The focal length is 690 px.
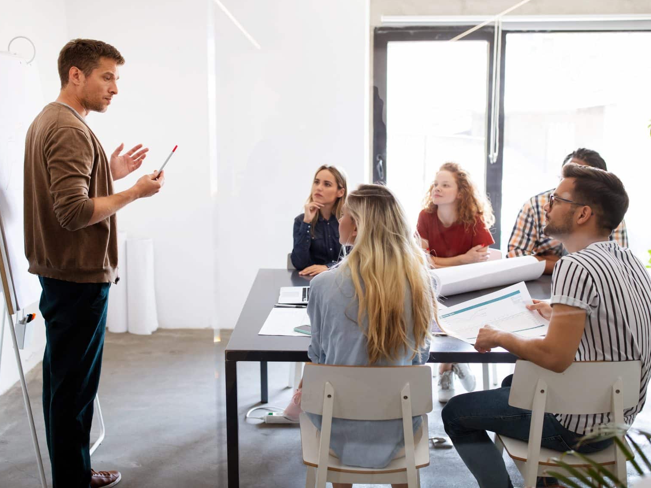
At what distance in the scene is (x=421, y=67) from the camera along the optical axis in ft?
13.6

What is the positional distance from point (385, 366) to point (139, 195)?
93cm

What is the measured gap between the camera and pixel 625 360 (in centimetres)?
163

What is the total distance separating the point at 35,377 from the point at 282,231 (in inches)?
57.6

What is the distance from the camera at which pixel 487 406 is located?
1.85 m

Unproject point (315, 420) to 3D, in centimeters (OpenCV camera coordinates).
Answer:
(-3, 45, 177)

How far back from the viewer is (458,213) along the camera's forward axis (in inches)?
120

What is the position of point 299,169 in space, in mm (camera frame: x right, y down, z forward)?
(-144, -413, 3778)

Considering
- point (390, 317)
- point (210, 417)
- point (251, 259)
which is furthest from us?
point (251, 259)

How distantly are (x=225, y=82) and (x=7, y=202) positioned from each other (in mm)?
1578

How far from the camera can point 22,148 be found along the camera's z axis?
2.43 metres

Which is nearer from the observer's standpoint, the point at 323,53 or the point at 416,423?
the point at 416,423

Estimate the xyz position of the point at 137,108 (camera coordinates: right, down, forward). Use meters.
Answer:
(-1.12, -0.81, 4.07)

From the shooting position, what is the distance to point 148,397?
318 centimetres

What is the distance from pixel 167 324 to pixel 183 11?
73.4 inches

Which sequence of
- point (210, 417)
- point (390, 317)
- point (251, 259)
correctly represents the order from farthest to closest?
1. point (251, 259)
2. point (210, 417)
3. point (390, 317)

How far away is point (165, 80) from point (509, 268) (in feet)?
8.22

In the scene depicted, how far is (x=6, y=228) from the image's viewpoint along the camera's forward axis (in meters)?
2.18

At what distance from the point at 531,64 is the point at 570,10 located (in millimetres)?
359

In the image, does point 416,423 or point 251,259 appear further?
point 251,259

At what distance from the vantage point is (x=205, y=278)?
4.17 m

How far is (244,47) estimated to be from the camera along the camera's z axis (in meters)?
3.61
